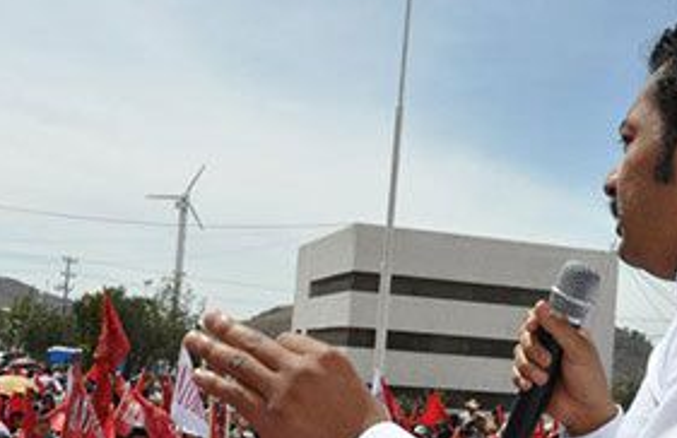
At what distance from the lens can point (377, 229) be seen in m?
65.5

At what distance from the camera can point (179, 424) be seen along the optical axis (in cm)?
873

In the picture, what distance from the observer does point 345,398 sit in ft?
4.15

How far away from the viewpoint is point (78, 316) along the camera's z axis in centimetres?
7061

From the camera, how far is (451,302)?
63.9 meters

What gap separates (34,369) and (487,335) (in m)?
36.1

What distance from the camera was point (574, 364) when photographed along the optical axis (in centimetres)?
192

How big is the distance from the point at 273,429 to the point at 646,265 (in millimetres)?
683

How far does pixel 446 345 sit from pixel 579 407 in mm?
61592

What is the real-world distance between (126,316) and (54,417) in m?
57.0

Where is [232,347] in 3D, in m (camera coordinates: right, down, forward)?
(-0.12, 0.15, 1.31)

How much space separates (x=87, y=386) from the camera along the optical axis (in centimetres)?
1151

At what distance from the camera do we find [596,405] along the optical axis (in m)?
1.91

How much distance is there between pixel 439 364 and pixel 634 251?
2406 inches

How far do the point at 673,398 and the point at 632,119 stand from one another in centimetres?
58

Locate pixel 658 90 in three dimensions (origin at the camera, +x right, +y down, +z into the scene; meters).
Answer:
(0.48, -0.19, 1.63)

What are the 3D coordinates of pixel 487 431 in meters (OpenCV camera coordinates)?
(2.59, 3.72, 19.10)

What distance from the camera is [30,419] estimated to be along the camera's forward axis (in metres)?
13.2
